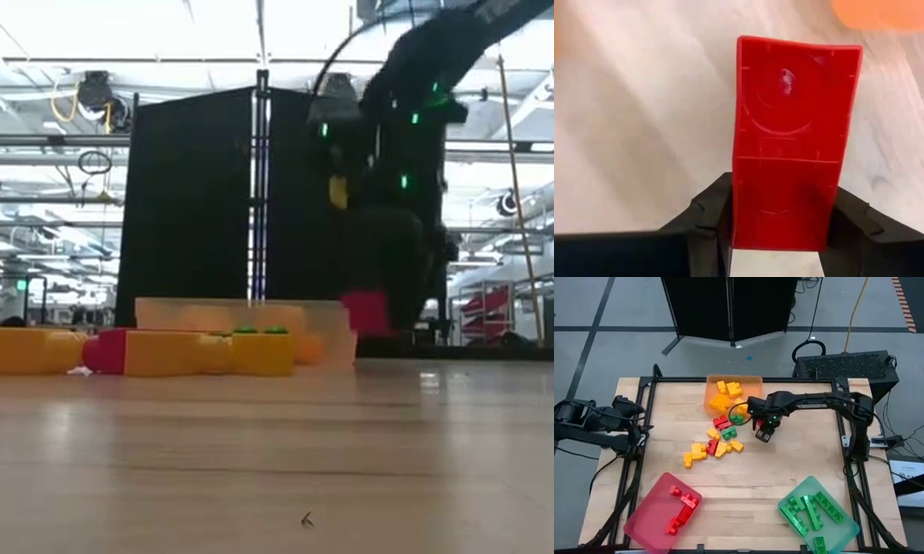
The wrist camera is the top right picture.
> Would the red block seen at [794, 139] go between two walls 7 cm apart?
Yes.
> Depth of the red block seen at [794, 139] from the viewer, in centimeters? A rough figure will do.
7 cm.
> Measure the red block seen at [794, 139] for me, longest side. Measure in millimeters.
64 mm.
